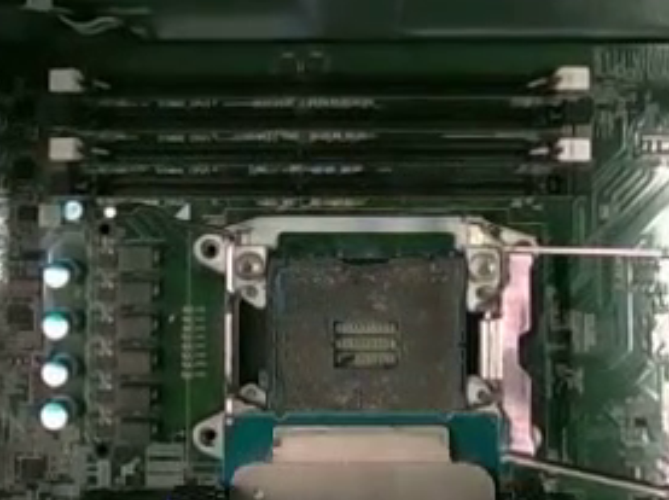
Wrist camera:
Prompt: What's the camera's distance to pixel column 602, row 160?
Response: about 291 millimetres

Prompt: What depth does the camera see pixel column 61, row 56 at?
Response: about 289 millimetres

Prompt: Which has the lower depth value, pixel column 235, row 452 or pixel column 445, row 90?
Response: pixel column 235, row 452

